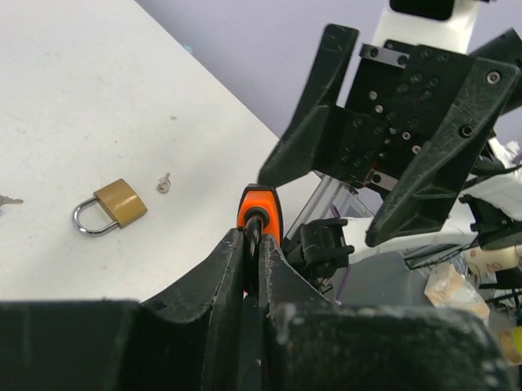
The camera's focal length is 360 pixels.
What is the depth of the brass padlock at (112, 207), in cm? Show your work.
Actual size ≈ 9.6 cm
Edges: (76, 225), (137, 195)
Size in the image = √((137 - 76)² + (225 - 195)²) = 68 px
Depth = focal length · actual size / size in the image = 360 · 9.6 / 68 = 50.8 cm
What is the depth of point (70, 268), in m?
0.473
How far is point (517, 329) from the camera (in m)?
0.706
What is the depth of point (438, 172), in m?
0.205
